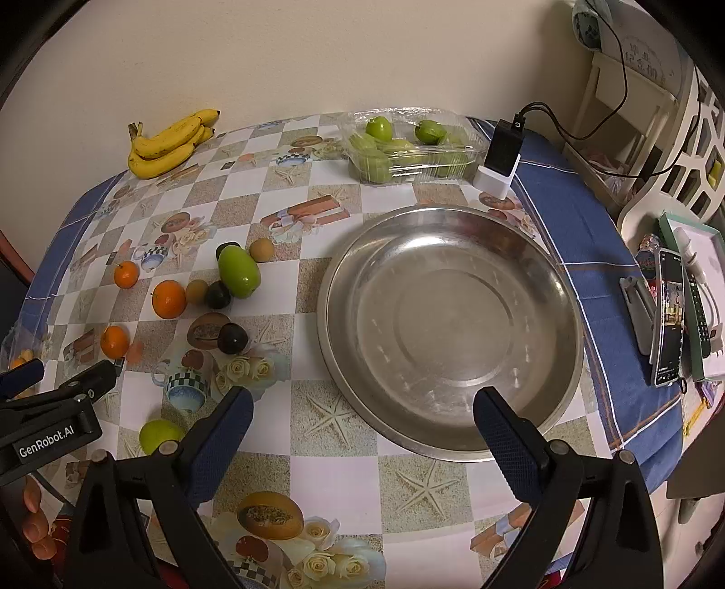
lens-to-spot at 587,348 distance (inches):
8.6
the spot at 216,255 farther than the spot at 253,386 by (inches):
1.8
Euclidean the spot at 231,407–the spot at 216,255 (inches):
8.9
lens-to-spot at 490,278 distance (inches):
10.2
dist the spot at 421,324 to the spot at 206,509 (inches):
9.8
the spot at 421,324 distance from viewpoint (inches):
9.5
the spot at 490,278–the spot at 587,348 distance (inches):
5.3
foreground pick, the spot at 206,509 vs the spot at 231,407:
spot at 231,407
